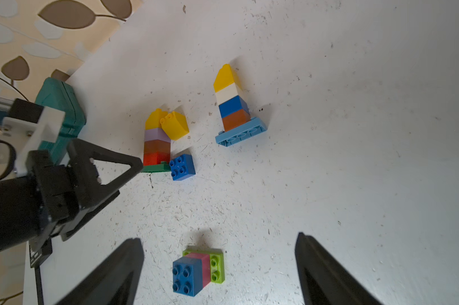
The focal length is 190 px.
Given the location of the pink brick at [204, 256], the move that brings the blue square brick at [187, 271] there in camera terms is 19 mm right, 2 mm up and 25 mm forward.
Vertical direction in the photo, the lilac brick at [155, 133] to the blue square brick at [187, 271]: down.
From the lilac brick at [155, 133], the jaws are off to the right as seen in the photo.
